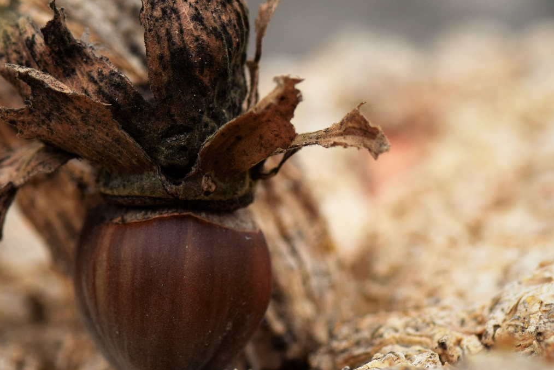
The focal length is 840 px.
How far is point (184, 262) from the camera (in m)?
0.072
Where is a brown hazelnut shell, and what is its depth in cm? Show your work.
Pixel: (170, 292)
Opposite edges: (76, 299), (271, 283)
Span in pixels = sqrt((271 - 76)^2 + (299 - 283)^2) = 196 px
True span: about 1.7 cm
Depth = focal length * true span / span in pixels = 840 * 1.7 / 196 = 7.3 cm
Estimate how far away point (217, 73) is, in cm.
7.4
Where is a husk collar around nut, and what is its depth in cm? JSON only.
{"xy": [165, 113], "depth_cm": 7.5}
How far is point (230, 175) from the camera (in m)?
0.075
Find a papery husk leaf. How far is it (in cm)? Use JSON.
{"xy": [189, 34], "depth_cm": 7.2}
